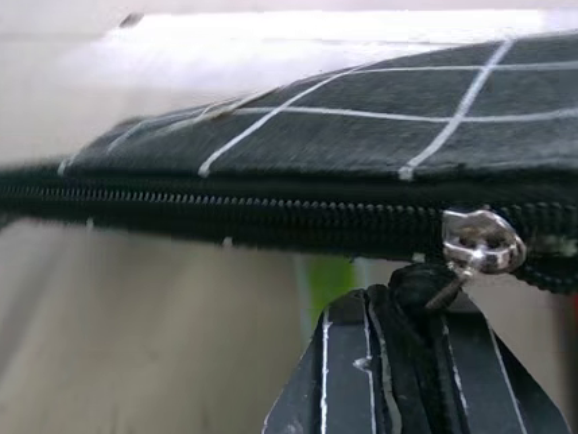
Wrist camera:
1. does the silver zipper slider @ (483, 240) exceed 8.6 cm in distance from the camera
No.
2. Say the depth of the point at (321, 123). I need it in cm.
10.4 cm.
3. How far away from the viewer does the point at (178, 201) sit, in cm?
9.5 cm.
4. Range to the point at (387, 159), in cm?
7.8 cm.
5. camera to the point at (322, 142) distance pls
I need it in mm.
93 mm.
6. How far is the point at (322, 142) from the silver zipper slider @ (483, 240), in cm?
3.7 cm.
